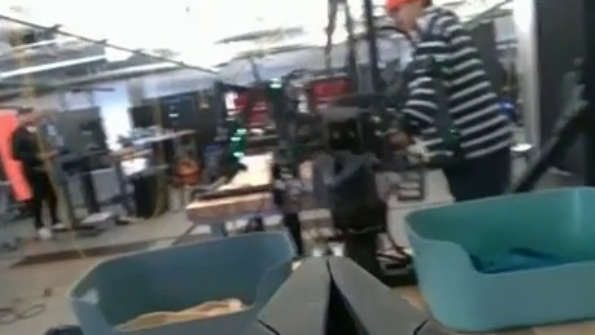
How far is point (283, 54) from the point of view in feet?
18.047

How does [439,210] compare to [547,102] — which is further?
[547,102]

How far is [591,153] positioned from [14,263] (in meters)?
5.314

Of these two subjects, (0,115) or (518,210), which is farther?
(0,115)

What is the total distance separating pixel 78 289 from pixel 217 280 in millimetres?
195

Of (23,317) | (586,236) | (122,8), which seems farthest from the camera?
(122,8)

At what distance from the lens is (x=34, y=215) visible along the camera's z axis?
5.113 metres

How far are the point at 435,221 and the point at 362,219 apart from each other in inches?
4.18

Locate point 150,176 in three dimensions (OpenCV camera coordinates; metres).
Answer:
(-1.623, 0.105, 5.489)

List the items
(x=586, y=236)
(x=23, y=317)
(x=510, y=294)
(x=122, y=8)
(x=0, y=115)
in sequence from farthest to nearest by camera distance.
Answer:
(x=122, y=8), (x=0, y=115), (x=23, y=317), (x=586, y=236), (x=510, y=294)

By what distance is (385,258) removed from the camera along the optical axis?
80.4cm

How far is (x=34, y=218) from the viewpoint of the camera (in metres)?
5.147

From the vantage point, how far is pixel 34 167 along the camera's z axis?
496.0 cm

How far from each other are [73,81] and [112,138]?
2.379 ft

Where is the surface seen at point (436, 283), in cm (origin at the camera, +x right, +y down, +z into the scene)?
(16.5, 13.8, 59.3)

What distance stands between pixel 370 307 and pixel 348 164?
49.5cm

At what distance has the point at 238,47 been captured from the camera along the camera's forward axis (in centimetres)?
545.0

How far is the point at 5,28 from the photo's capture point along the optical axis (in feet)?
16.717

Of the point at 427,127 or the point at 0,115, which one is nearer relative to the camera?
the point at 427,127

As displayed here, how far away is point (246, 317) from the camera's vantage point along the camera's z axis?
563 mm

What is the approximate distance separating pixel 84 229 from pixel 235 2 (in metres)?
2.928

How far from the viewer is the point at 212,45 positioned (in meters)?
5.437

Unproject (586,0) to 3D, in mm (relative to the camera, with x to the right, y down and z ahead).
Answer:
(400, -230, 711)
